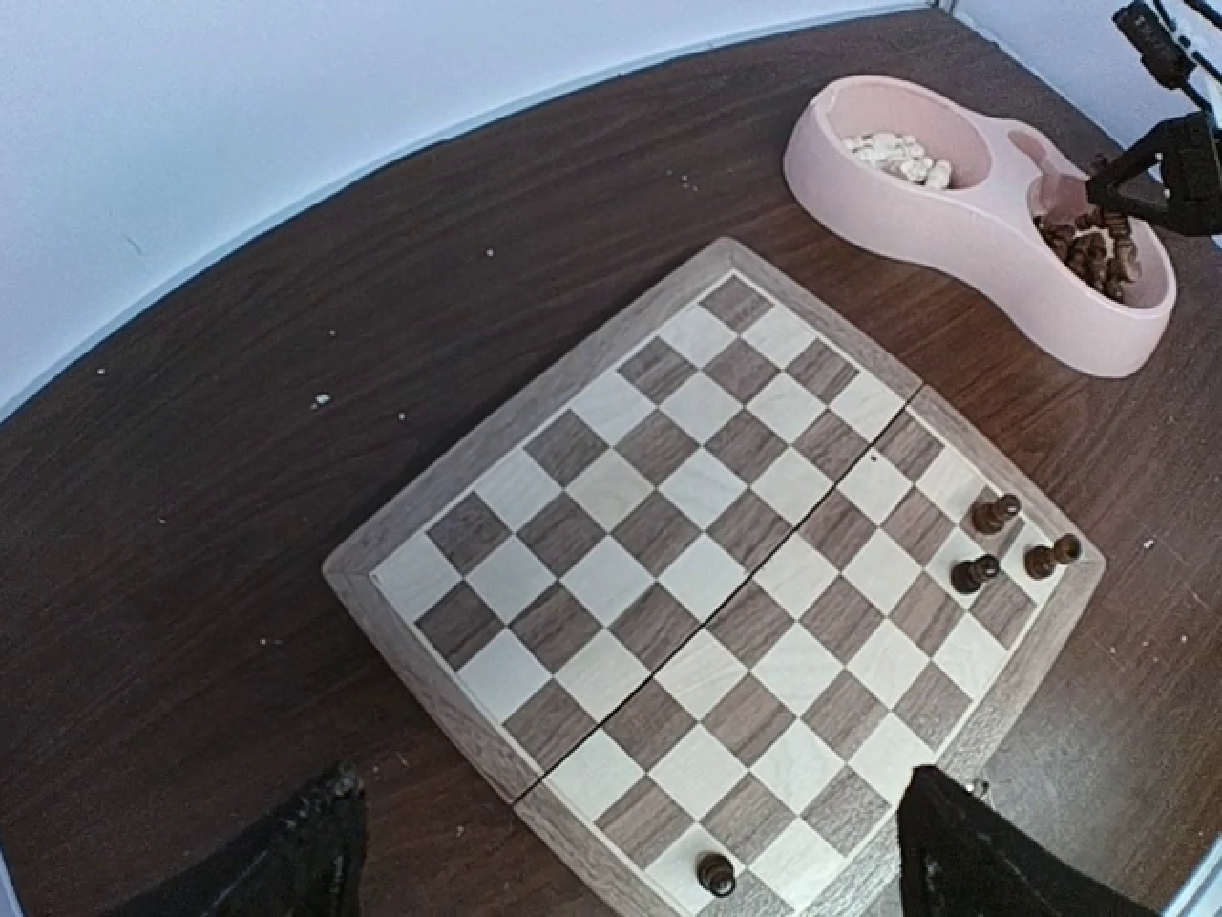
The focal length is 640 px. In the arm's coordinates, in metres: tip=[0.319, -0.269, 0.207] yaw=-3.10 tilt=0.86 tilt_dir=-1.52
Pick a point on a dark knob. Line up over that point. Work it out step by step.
Dark knob: pixel (715, 870)
Going straight down, the gripper lands at: (637, 780)
Offset right in the picture ≈ 0.032 m
Offset up in the picture ≈ -0.038 m
Picture right, in the arm's axes = (cos(yaw), sin(yaw)) = (cos(-3.10), sin(-3.10)) = (-0.999, -0.042)
Picture up, in the arm's axes = (-sin(yaw), cos(yaw)) = (0.042, -0.999)
Move = offset right * picture right + offset up * picture up = 0.032 * (-0.999, -0.042) + (-0.038) * (0.042, -0.999) = (-0.034, 0.037) m
Goal = tip + move = (0.319, -0.269) + (-0.034, 0.037) = (0.285, -0.232) m
Length of the move = sqrt((-0.034)^2 + 0.037^2) = 0.050 m
Lined up already (within 0.02 m)? 0.050 >= 0.02, so no
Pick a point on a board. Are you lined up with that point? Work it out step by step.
Board: pixel (663, 593)
Going straight down, the gripper lands at: (637, 780)
Offset right in the picture ≈ 0.011 m
Offset up in the picture ≈ 0.081 m
Picture right, in the arm's axes = (cos(yaw), sin(yaw)) = (cos(-3.10), sin(-3.10)) = (-0.999, -0.042)
Picture up, in the arm's axes = (-sin(yaw), cos(yaw)) = (0.042, -0.999)
Move = offset right * picture right + offset up * picture up = 0.011 * (-0.999, -0.042) + 0.081 * (0.042, -0.999) = (-0.008, -0.081) m
Goal = tip + move = (0.319, -0.269) + (-0.008, -0.081) = (0.311, -0.350) m
Length of the move = sqrt((-0.008)^2 + (-0.081)^2) = 0.081 m
Lined up (within 0.02 m)? 0.081 >= 0.02, so no
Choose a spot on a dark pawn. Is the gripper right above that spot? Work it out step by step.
Dark pawn: pixel (969, 574)
Going straight down, the gripper lands at: (637, 780)
Offset right in the picture ≈ 0.152 m
Offset up in the picture ≈ 0.083 m
Picture right, in the arm's axes = (cos(yaw), sin(yaw)) = (cos(-3.10), sin(-3.10)) = (-0.999, -0.042)
Picture up, in the arm's axes = (-sin(yaw), cos(yaw)) = (0.042, -0.999)
Move = offset right * picture right + offset up * picture up = 0.152 * (-0.999, -0.042) + 0.083 * (0.042, -0.999) = (-0.148, -0.089) m
Goal = tip + move = (0.319, -0.269) + (-0.148, -0.089) = (0.171, -0.358) m
Length of the move = sqrt((-0.148)^2 + (-0.089)^2) = 0.173 m
Lined up (within 0.02 m)? 0.173 >= 0.02, so no
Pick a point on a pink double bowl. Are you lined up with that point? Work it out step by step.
Pink double bowl: pixel (969, 230)
Going straight down, the gripper lands at: (637, 780)
Offset right in the picture ≈ 0.209 m
Offset up in the picture ≈ 0.298 m
Picture right, in the arm's axes = (cos(yaw), sin(yaw)) = (cos(-3.10), sin(-3.10)) = (-0.999, -0.042)
Picture up, in the arm's axes = (-sin(yaw), cos(yaw)) = (0.042, -0.999)
Move = offset right * picture right + offset up * picture up = 0.209 * (-0.999, -0.042) + 0.298 * (0.042, -0.999) = (-0.196, -0.306) m
Goal = tip + move = (0.319, -0.269) + (-0.196, -0.306) = (0.123, -0.575) m
Length of the move = sqrt((-0.196)^2 + (-0.306)^2) = 0.363 m
Lined up (within 0.02 m)? 0.363 >= 0.02, so no
